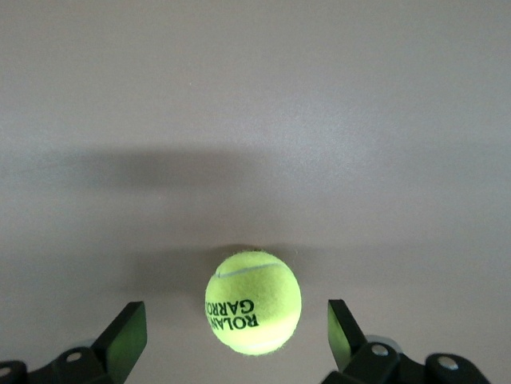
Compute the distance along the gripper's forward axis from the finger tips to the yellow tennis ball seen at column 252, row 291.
2.9 centimetres
